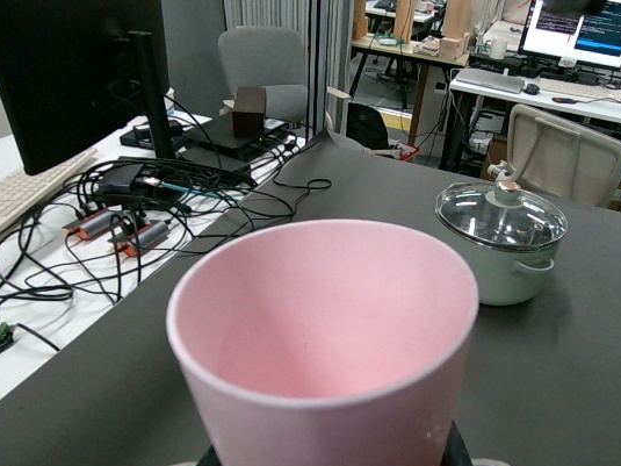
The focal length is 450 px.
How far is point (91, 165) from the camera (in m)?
1.103
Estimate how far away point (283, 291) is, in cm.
13.5
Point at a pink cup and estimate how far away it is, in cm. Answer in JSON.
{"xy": [317, 334], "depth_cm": 14.6}
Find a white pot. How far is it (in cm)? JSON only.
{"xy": [505, 229], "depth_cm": 75.9}
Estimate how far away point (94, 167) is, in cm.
101.9
